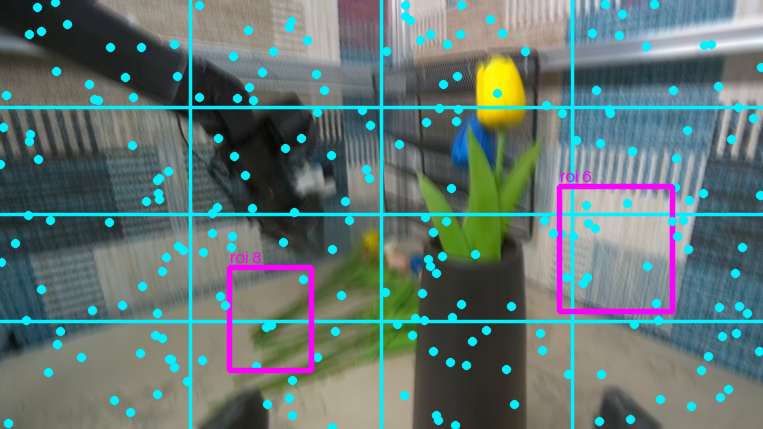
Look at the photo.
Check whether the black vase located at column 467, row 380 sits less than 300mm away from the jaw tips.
Yes.

